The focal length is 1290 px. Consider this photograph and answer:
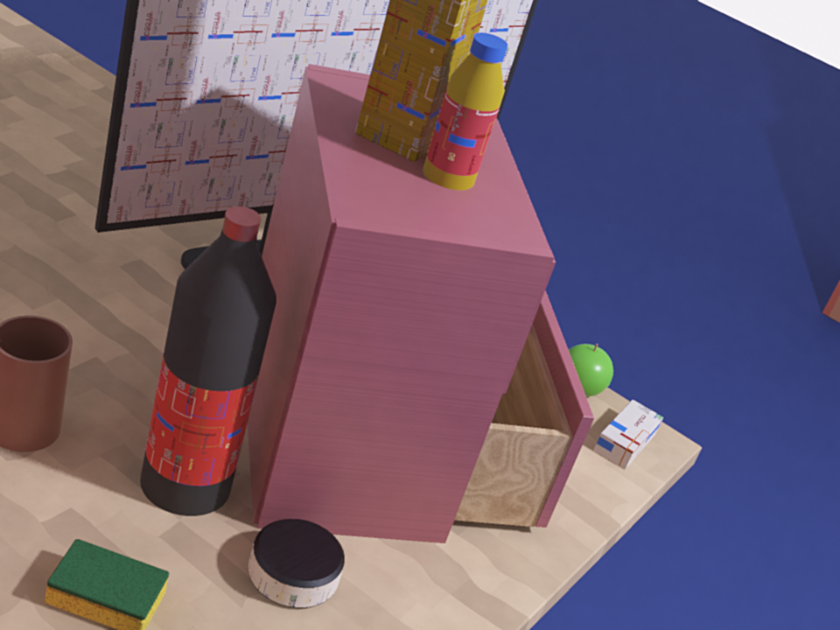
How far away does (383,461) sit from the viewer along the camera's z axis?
1.21m

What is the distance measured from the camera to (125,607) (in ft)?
3.55

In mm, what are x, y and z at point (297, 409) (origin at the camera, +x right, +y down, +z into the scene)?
(-110, 85, 1152)

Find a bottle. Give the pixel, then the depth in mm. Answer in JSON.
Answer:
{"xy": [467, 115], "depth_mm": 1105}

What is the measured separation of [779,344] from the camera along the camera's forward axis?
133.29 inches

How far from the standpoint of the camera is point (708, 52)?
5.08 meters

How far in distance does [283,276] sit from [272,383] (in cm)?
10.4

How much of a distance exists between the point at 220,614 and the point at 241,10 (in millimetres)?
591

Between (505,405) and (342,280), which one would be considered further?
(505,405)

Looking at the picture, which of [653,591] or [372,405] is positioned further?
[653,591]

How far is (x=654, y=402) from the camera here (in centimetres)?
301.9

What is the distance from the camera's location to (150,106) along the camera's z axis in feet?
4.28

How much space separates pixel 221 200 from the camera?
143.4cm

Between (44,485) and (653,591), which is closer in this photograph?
(44,485)

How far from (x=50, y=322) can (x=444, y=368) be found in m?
0.39

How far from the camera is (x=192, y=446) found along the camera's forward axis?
1.17 meters

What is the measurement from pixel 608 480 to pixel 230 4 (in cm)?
65.0

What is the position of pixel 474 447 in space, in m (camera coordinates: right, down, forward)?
(0.051, 0.124, 1.212)
